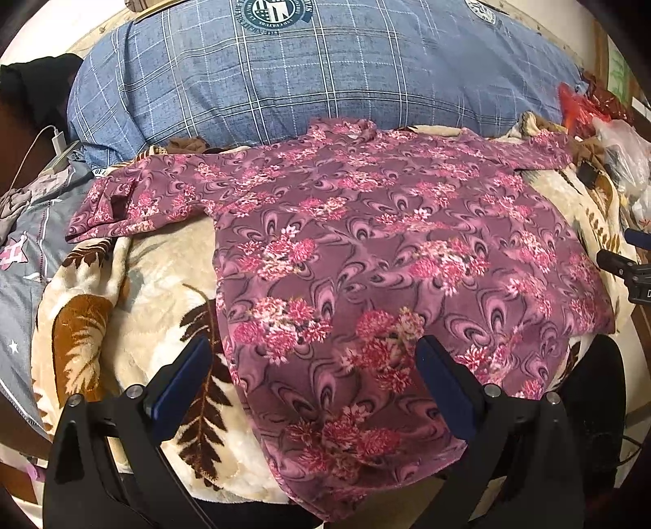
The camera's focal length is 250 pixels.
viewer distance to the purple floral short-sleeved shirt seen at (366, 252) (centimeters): 21.3
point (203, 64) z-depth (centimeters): 36.8
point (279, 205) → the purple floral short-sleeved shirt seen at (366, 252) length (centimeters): 13.3
